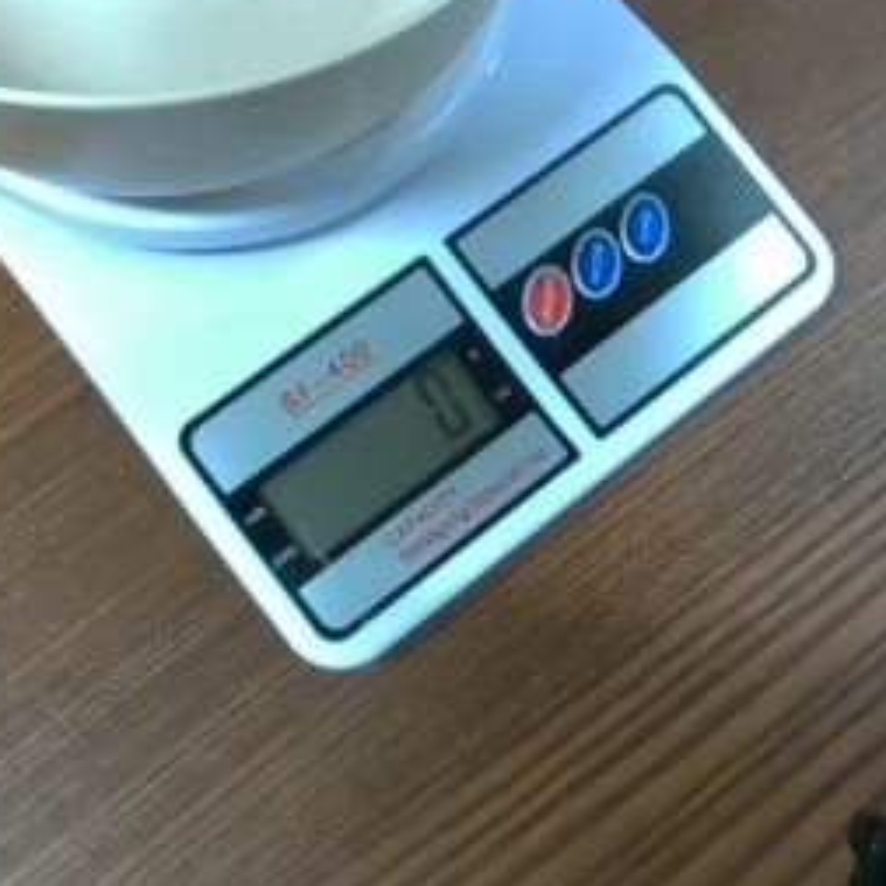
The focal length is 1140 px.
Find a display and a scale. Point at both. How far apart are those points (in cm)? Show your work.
Display: pixel (432, 414), depth ≈ 24.5 cm
Scale: pixel (457, 309), depth ≈ 24.9 cm
Difference across the image ≈ 2.4 cm
Depth difference = 24.9 − 24.5 = 0.4 cm
Distance = √(difference across the image² + depth difference²) = √(2.4² + 0.4²) = 2.4 cm
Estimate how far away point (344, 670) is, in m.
0.251
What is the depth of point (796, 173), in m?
0.282
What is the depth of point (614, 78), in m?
0.261
